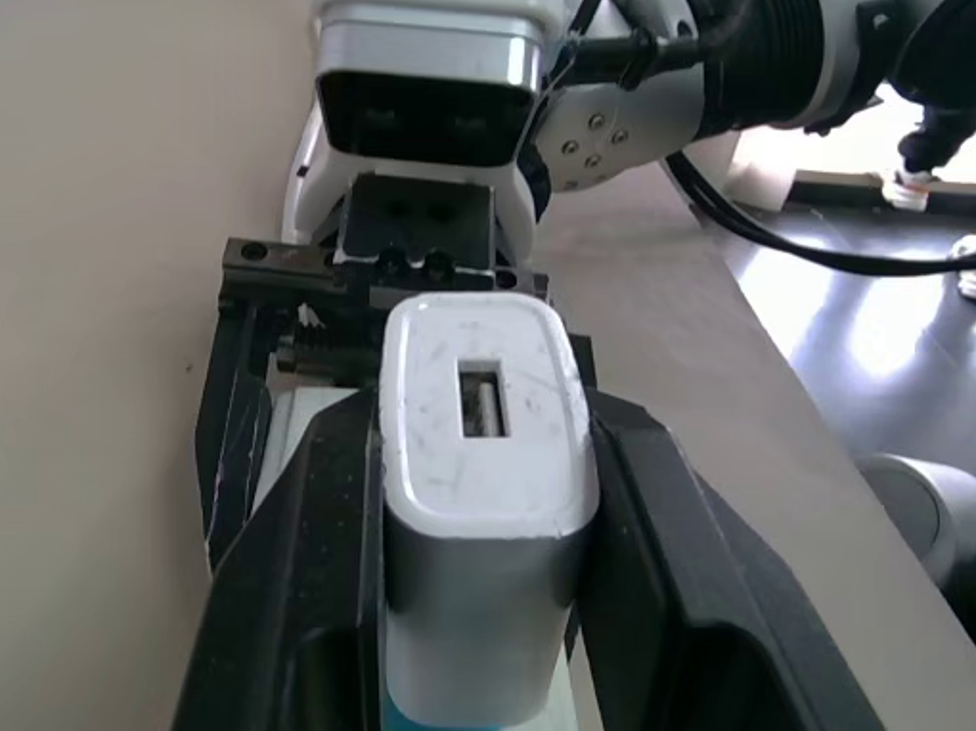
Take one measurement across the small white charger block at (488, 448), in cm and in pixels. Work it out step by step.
Physical size ≈ 5.7 cm
Edge pixels: (485, 292), (495, 727)
Apparent size = √((495 − 485)² + (727 − 292)²) = 435 px
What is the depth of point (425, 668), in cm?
9.0
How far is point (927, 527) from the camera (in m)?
0.334
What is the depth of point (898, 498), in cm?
34.6
